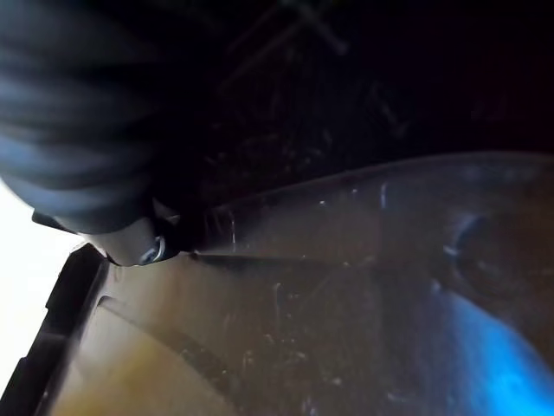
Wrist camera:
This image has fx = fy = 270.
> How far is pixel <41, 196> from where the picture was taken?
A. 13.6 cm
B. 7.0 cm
B.
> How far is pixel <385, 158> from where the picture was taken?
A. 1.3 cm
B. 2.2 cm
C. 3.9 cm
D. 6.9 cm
D.
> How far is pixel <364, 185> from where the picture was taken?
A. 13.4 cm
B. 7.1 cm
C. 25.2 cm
B.
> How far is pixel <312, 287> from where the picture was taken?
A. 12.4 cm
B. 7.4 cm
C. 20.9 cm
B.
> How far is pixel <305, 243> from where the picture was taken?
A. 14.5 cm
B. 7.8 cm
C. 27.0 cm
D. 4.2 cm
B.
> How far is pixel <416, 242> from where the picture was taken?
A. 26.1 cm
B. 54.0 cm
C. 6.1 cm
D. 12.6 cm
C.
